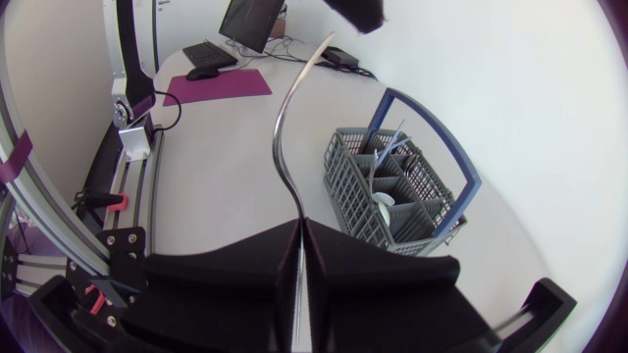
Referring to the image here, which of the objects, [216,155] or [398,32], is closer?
[216,155]

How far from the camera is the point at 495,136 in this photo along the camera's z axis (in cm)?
52.1

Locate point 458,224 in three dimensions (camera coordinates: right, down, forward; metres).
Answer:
(0.222, 0.085, 0.259)

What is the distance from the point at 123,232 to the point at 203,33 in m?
2.486

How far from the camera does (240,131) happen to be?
513 mm

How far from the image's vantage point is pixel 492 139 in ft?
1.750

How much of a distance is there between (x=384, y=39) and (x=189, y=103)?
88.7 cm

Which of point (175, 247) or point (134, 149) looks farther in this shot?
point (134, 149)

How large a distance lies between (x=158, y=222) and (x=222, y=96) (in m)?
0.443

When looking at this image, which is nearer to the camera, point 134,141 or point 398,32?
point 134,141

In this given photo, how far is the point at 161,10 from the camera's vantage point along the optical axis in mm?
1621

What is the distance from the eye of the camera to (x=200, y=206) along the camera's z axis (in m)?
0.345

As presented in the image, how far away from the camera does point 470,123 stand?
603 millimetres

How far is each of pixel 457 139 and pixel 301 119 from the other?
1.850ft

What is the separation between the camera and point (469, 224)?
0.408 m

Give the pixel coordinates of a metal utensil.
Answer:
[278, 136]

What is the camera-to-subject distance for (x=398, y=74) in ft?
2.853

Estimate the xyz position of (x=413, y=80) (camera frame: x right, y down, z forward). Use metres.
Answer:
(0.453, -0.352, 0.806)
